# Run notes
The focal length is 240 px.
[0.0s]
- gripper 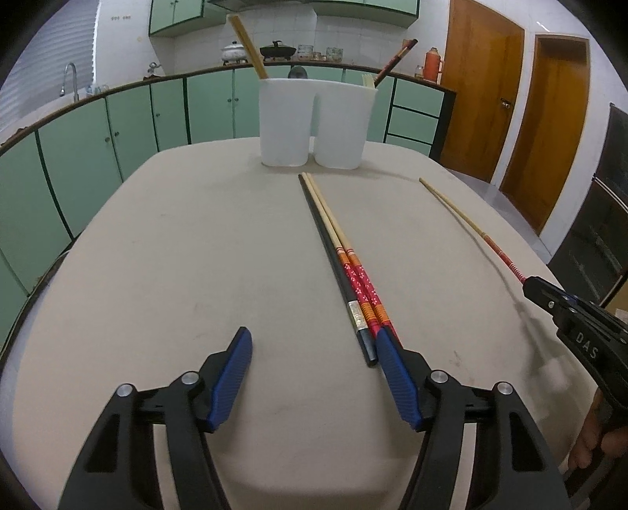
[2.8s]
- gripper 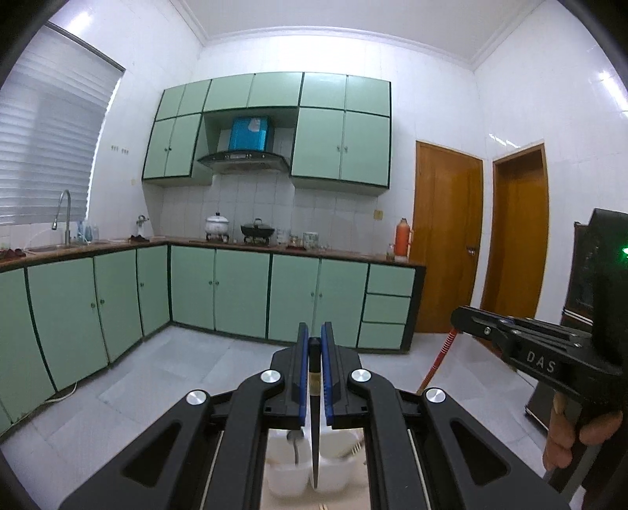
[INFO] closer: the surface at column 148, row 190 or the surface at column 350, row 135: the surface at column 350, row 135
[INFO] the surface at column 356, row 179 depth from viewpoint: 1775 millimeters
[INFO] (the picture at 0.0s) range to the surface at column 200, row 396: 69 millimeters
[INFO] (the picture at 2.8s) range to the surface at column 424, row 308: 2354 millimeters
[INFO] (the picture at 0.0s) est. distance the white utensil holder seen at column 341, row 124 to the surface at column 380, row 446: 324 millimeters
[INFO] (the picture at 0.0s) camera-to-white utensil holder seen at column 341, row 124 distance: 269 millimeters
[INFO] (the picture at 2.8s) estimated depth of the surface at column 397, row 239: 1936 millimeters
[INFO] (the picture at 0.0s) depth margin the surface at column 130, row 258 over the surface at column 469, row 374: 47 millimeters
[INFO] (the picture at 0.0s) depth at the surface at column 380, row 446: 88 millimeters
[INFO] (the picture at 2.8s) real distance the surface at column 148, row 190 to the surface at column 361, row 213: 2229 millimeters
